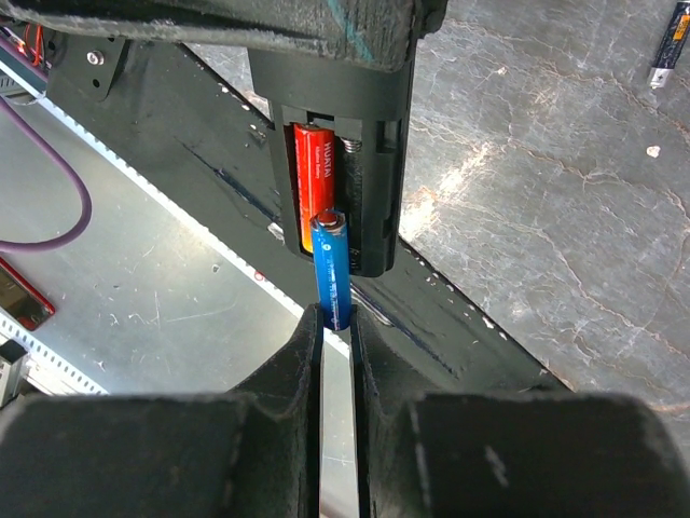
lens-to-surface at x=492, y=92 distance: 249 mm.
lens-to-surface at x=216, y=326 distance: 429 mm.
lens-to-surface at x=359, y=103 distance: 91 mm.
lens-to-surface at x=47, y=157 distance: 383 mm.
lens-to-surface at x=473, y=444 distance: 32 mm.
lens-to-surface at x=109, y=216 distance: 395 mm.
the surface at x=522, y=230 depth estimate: 286 mm.
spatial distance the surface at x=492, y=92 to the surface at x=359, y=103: 191 mm.
